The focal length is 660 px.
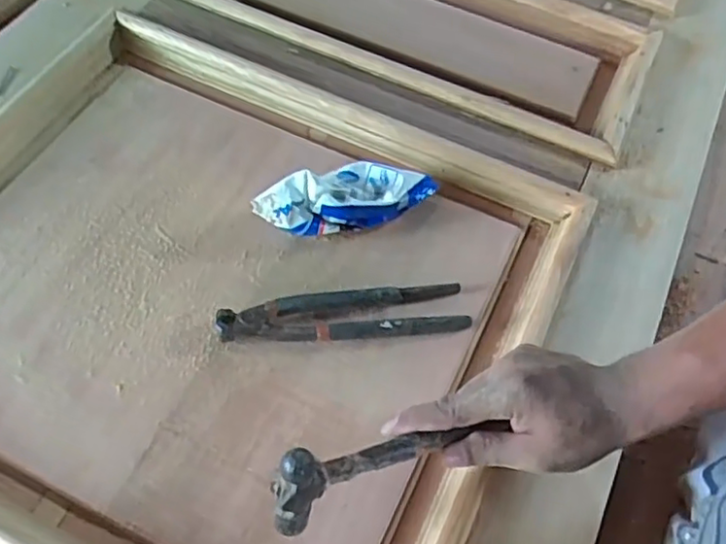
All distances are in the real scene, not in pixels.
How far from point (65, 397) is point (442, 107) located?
1.552 feet

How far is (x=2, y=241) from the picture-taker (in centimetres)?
62.3

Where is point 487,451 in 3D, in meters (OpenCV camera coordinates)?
(0.088, 0.127, 0.465)

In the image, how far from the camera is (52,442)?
525 millimetres

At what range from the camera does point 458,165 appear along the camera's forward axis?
680mm

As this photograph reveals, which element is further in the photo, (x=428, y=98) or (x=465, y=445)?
(x=428, y=98)

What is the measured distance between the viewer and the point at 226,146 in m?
0.68

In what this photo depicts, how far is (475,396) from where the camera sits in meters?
0.46

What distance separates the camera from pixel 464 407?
0.46m

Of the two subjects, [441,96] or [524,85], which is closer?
[441,96]

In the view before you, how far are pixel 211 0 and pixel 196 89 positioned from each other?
0.12 metres

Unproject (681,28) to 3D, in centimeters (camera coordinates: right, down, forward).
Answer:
(39.6, -30.3, 81.8)

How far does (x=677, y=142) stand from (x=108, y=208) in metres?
0.60

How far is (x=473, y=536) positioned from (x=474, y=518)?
0.01 meters

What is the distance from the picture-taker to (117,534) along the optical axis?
0.50 meters

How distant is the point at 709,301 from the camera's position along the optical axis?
0.71 meters

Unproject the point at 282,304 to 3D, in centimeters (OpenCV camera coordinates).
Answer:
(-7.0, 2.8, 57.4)

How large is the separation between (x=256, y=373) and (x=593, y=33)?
0.59m

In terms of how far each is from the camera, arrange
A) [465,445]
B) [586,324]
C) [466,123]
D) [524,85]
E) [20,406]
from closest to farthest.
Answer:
[465,445] < [20,406] < [586,324] < [466,123] < [524,85]

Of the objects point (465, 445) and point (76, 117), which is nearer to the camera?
point (465, 445)

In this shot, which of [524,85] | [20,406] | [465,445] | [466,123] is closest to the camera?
[465,445]

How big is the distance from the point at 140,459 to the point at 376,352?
0.694ft

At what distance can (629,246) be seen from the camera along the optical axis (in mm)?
643
